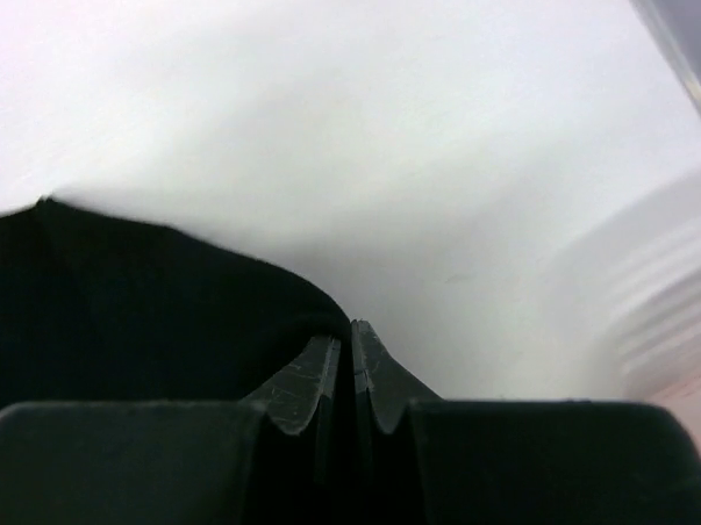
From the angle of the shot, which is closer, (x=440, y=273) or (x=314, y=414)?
(x=314, y=414)

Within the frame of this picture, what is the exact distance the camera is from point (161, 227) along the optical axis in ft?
0.628

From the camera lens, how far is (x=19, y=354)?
6.95 inches

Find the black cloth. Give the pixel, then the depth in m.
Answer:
[152, 302], 0.184 m

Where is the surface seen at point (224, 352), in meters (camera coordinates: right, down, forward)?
(-0.051, 0.037, 0.186)

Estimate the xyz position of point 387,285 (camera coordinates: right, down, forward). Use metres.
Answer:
(0.018, 0.011, 0.223)

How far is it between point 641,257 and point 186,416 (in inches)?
10.65

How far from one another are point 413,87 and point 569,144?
0.090 metres

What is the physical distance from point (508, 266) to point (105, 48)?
22.5 centimetres

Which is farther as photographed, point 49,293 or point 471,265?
point 471,265

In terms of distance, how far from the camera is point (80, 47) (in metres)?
0.216

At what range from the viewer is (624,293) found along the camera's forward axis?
0.240 metres

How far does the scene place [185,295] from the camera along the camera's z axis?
0.187m

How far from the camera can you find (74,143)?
0.689 ft

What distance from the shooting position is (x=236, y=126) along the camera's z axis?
22.2cm

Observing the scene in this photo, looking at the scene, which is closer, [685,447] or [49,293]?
[685,447]

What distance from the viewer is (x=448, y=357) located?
223 millimetres

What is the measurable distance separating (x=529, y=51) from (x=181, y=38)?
184 millimetres
